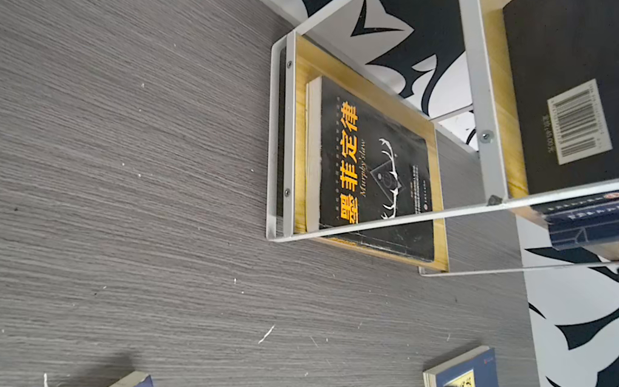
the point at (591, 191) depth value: 0.238 m
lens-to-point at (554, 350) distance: 0.898 m
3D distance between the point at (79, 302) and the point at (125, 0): 0.233 m
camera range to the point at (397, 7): 0.536 m
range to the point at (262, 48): 0.441 m
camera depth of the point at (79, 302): 0.251 m
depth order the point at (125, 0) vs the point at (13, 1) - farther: The point at (125, 0)
